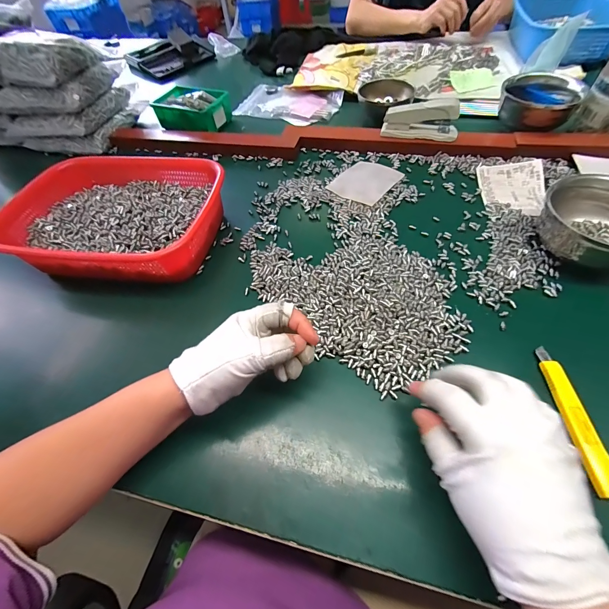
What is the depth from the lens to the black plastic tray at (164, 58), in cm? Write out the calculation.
Edge pixels: (124, 58), (215, 55)
Real size across the view ≈ 27.6 cm
Size in pixels = sqrt((215 - 124)^2 + (58 - 55)^2) = 91 px
Focal length ≈ 290 px
Distance = focal length * real size / size in pixels = 290 * 27.6 / 91 = 88.0 cm
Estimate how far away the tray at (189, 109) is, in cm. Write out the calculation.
Edge pixels: (150, 106), (231, 110)
Real size across the view ≈ 17.8 cm
Size in pixels = sqrt((231 - 150)^2 + (110 - 106)^2) = 81 px
Distance = focal length * real size / size in pixels = 290 * 17.8 / 81 = 63.7 cm
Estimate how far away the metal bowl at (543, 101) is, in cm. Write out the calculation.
Edge pixels: (500, 97), (585, 97)
Real size across the view ≈ 15.0 cm
Size in pixels = 585 - 500 = 85 px
Distance = focal length * real size / size in pixels = 290 * 15.0 / 85 = 51.2 cm
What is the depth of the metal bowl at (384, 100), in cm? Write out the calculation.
Edge pixels: (368, 116), (410, 84)
Real size across the view ≈ 11.0 cm
Size in pixels = sqrt((410 - 368)^2 + (116 - 84)^2) = 53 px
Distance = focal length * real size / size in pixels = 290 * 11.0 / 53 = 60.2 cm
